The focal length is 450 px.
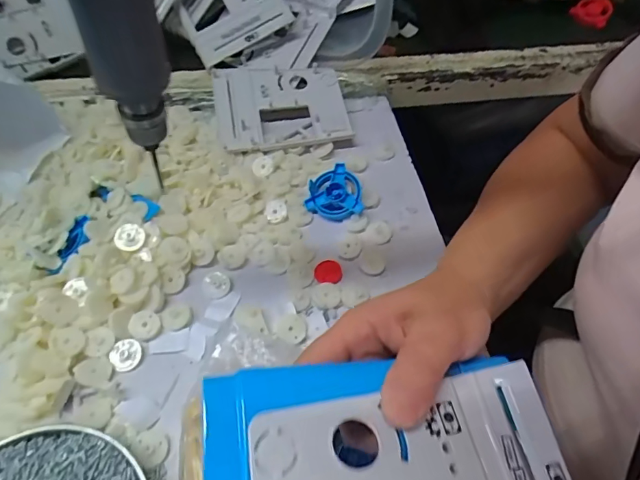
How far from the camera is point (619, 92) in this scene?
30.5 centimetres

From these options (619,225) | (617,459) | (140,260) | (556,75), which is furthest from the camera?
(556,75)

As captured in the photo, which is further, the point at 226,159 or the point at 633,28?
the point at 633,28

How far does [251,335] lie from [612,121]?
11.56 inches

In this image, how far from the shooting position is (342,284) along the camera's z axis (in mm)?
380

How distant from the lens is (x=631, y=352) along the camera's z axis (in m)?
0.232

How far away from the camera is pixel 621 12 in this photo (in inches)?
26.75

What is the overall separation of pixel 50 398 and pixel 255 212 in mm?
214

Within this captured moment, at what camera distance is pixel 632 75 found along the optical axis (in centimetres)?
29.7

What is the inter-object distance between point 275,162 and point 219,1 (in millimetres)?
265

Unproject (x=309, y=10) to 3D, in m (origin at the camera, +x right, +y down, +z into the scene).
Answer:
(-0.013, -0.284, 0.557)

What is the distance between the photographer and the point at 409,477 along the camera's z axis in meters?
0.188

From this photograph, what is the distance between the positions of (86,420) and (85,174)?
223mm

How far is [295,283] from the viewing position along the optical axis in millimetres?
378

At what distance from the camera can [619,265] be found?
24.5 cm

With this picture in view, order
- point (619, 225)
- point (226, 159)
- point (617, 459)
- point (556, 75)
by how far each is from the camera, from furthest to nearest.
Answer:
point (556, 75), point (226, 159), point (617, 459), point (619, 225)

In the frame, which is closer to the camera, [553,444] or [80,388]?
[553,444]

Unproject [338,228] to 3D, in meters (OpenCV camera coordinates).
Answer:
(0.017, -0.011, 0.419)

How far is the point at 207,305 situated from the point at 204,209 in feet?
0.305

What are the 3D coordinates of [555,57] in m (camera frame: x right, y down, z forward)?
(0.306, -0.238, 0.584)

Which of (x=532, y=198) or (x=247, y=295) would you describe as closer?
(x=532, y=198)

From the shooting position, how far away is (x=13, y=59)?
559 mm

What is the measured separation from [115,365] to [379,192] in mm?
279
